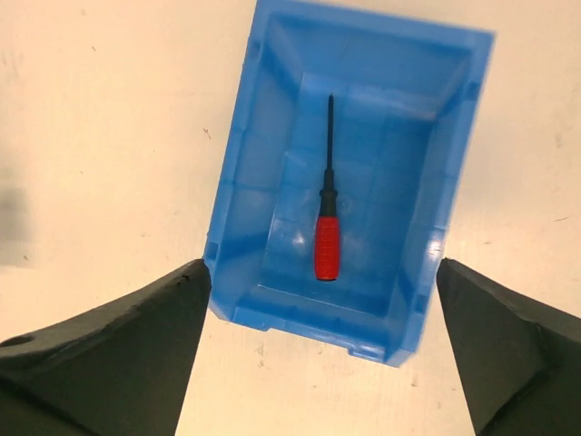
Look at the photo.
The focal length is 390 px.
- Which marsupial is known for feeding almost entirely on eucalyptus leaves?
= The koala
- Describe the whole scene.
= A blue plastic bin sits on a pale, slightly marked surface, with a single red-handled screwdriver lying inside it. Two dark gripper fingers reach in from the lower left and lower right corners. A blurry grey patch shows at the left edge.
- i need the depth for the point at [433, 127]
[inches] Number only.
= 13.2
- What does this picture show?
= It shows a screwdriver with a red and black handle lying in a blue plastic bin, seen from above between two dark gripper fingers.
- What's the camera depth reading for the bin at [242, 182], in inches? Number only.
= 11.0
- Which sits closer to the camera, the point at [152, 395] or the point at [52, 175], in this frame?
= point at [152, 395]
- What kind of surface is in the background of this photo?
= A pale, cream-coloured surface with small marks
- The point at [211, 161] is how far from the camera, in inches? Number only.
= 15.3
